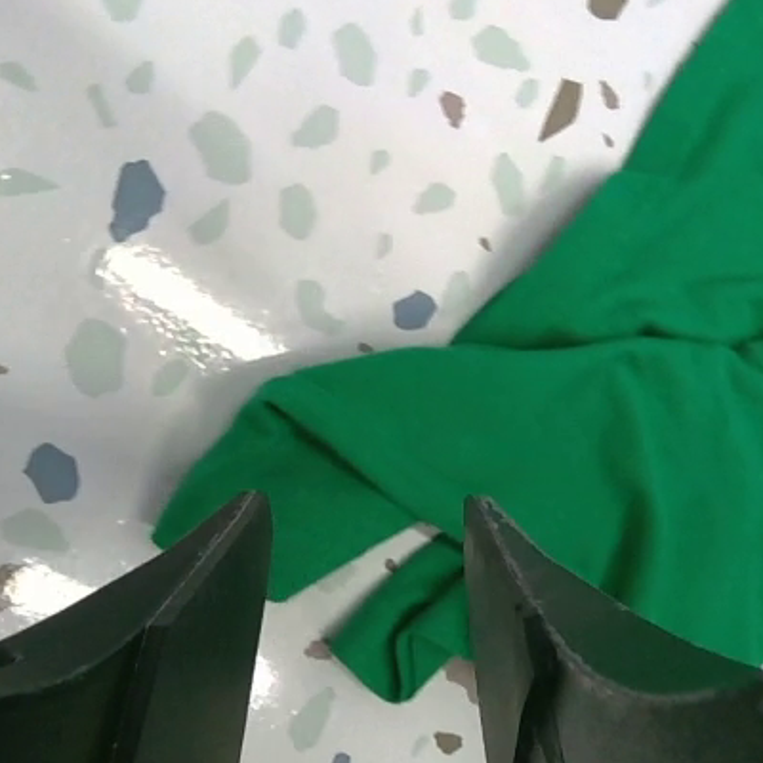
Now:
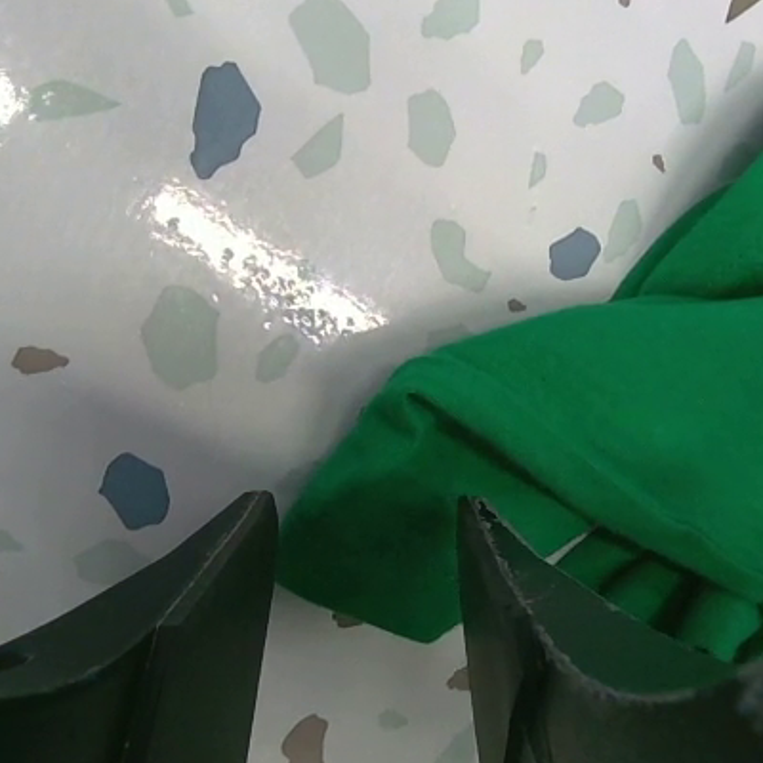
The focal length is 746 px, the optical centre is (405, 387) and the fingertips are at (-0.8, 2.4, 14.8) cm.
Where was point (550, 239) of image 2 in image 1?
[393, 298]
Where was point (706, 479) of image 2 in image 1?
[510, 489]
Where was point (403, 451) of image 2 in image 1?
[264, 450]
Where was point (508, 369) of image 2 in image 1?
[349, 391]
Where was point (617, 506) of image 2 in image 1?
[435, 506]
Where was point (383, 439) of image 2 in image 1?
[249, 441]
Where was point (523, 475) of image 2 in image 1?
[359, 476]
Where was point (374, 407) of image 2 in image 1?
[243, 415]
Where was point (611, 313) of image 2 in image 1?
[429, 354]
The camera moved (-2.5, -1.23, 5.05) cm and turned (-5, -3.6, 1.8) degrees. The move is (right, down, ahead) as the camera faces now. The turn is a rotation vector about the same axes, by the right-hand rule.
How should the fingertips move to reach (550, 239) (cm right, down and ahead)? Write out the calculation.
Match in image 1: (393, 298)
Lens distortion: small
Without the rotation = (393, 298) rotated by (5, 3.6, -1.8) degrees = (436, 231)
Shift in x = 436 - 550 = -114 px
Pixels from centre = 436 - 405 = 31 px
Depth = (focal length * move right - pixels from centre * move ahead) / shift = (746 * (-2.5) - 31 * 5.05) / (-114) = (-1865 - 156.55) / (-114) = -2021.55 / (-114) = 17.7 cm
Right of the camera = (x - centre x) * depth / focal length = (550 - 405) * 17.7 / 746 = 3.4 cm
Down from the camera = (y - centre y) * depth / focal length = (239 - 387) * 17.7 / 746 = -3.5 cm
From the fingertips = (right, down, depth) - fingertips = (3.4, -3.5, 17.7) - (-0.8, 2.4, 14.8) = (4.2, -5.9, 2.9) cm
Between the fingers? no
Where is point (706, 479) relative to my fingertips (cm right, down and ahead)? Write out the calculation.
Match in image 1: (510, 489)
Lens distortion: small
Without the rotation = (510, 489) rotated by (5, 3.6, -1.8) degrees = (559, 420)
Shift in x = 559 - 706 = -147 px
Pixels from centre = 559 - 405 = 154 px
Depth = (focal length * move right - pixels from centre * move ahead) / shift = (746 * (-2.5) - 154 * 5.05) / (-147) = (-1865 - 777.7) / (-147) = -2642.7 / (-147) = 18.0 cm
Right of the camera = (x - centre x) * depth / focal length = (706 - 405) * 18.0 / 746 = 7.3 cm
Down from the camera = (y - centre y) * depth / focal length = (479 - 387) * 18.0 / 746 = 2.2 cm
From the fingertips = (right, down, depth) - fingertips = (7.3, 2.2, 18.0) - (-0.8, 2.4, 14.8) = (8.1, -0.2, 3.2) cm
Between the fingers? no
